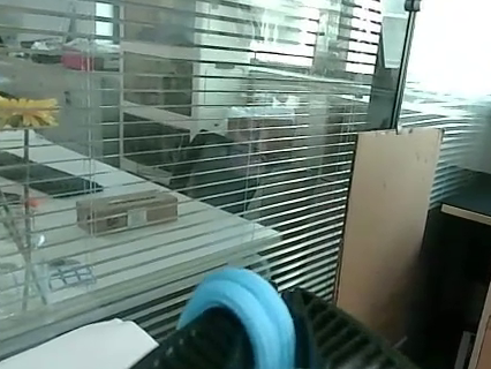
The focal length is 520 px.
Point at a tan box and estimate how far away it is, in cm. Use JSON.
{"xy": [113, 213], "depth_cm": 80.4}
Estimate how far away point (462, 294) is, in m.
2.02
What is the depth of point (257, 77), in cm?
97.2
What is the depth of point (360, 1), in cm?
115.7
